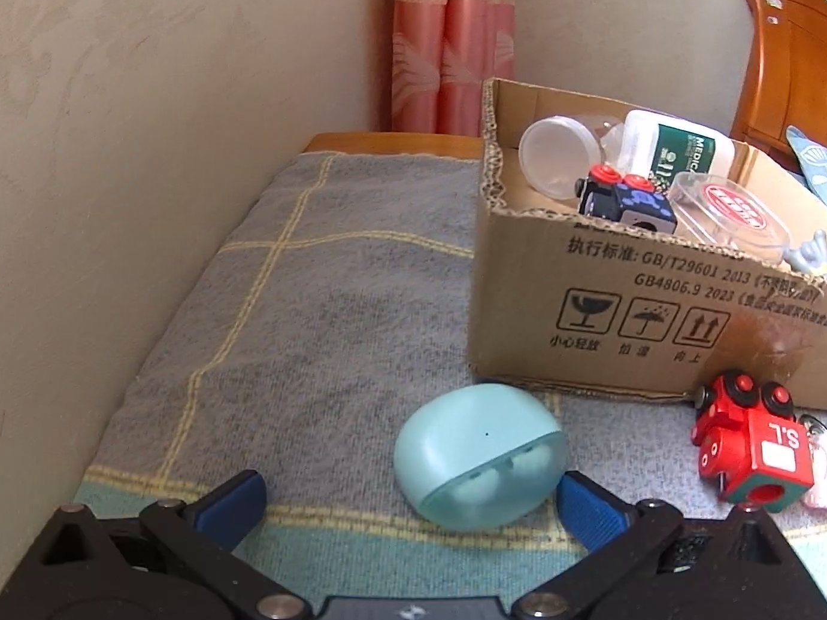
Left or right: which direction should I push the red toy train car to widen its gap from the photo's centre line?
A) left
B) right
B
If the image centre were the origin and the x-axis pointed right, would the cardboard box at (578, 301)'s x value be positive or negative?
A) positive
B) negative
A
